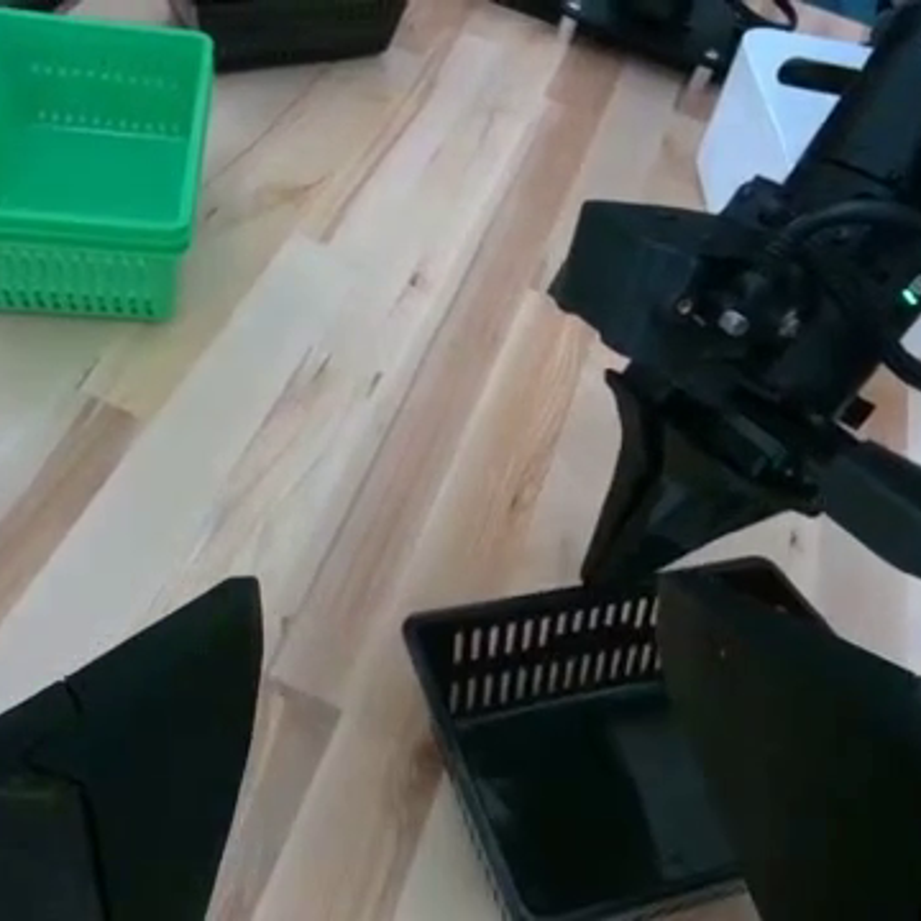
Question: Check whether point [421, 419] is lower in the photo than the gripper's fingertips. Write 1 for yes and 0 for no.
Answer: 0

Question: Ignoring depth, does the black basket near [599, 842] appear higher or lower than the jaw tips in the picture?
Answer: lower

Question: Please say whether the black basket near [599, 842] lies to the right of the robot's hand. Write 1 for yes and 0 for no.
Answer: 1

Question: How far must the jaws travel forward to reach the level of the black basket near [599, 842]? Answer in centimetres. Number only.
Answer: 14.3

